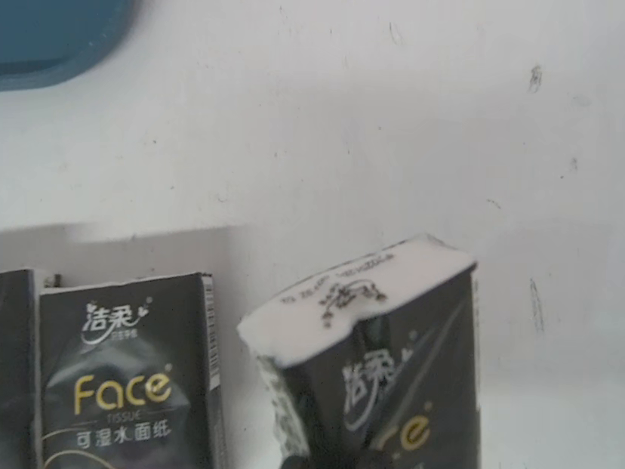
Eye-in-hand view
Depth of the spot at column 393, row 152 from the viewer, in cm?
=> 17.4 centimetres.
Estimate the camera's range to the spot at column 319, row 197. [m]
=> 0.171 metres.
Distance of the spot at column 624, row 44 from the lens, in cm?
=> 18.3 centimetres.
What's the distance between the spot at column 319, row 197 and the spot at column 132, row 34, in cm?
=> 8.7 centimetres.
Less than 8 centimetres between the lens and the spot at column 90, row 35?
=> Nope.
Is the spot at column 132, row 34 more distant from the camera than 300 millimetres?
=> Nope.
